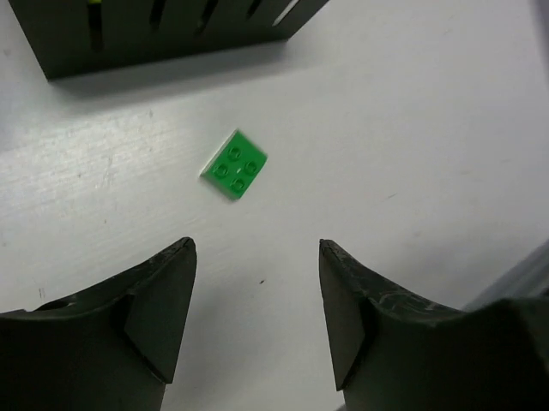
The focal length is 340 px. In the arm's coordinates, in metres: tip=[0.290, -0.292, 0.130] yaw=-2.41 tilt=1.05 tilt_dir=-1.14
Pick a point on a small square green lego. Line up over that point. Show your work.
Small square green lego: at (238, 162)
Where the gripper would land: (190, 243)
Error right in the image ≈ 0.029 m
Error up in the image ≈ 0.060 m
Image right, in the arm's axes = (cos(yaw), sin(yaw)) = (cos(-2.41), sin(-2.41)) = (-0.744, -0.668)
Image up, in the arm's axes = (-sin(yaw), cos(yaw)) = (0.668, -0.744)
Move = error right × image right + error up × image up = 0.029 × (-0.744, -0.668) + 0.060 × (0.668, -0.744) = (0.019, -0.064) m
Target = tip + move = (0.290, -0.292) + (0.019, -0.064) = (0.309, -0.356) m
Distance to move = √(0.019² + (-0.064)²) = 0.067 m
Lined up before the move (within 0.02 m)? 0.067 ≥ 0.02, so no
